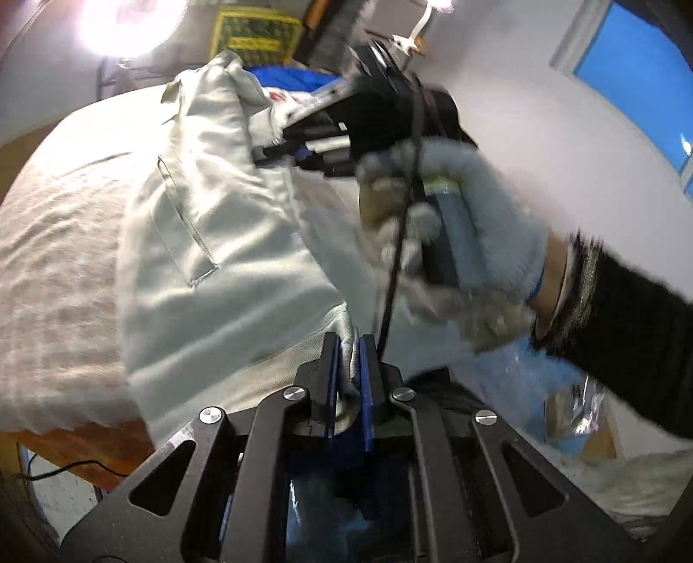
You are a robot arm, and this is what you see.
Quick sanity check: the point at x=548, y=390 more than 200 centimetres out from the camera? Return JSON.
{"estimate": false}

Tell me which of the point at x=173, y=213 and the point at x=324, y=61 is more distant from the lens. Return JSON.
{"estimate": "point at x=324, y=61"}

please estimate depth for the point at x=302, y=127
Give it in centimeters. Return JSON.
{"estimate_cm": 15.3}

